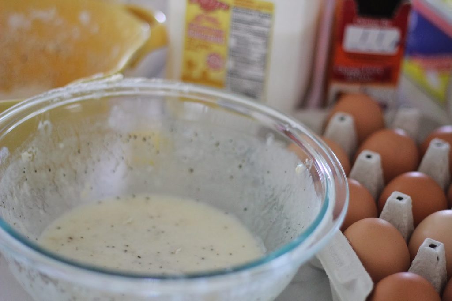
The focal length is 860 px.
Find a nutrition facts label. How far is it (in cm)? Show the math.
Location: (248, 51)
Edge pixels: (246, 95), (250, 10)
Size in the image = √((250 - 246)² + (95 - 10)²) = 85 px
Actual size ≈ 7.2 cm
Distance from the camera = focal length · actual size / size in the image = 860 · 7.2 / 85 = 72.8 cm
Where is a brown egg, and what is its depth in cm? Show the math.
Location: (418, 193)
Edge pixels: (385, 186), (447, 202)
Size in the image = √((447 - 385)² + (202 - 186)²) = 64 px
Actual size ≈ 4.5 cm
Distance from the camera = focal length · actual size / size in the image = 860 · 4.5 / 64 = 60.5 cm
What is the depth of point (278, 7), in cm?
70.0
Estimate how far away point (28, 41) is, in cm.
73.3
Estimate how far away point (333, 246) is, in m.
0.55
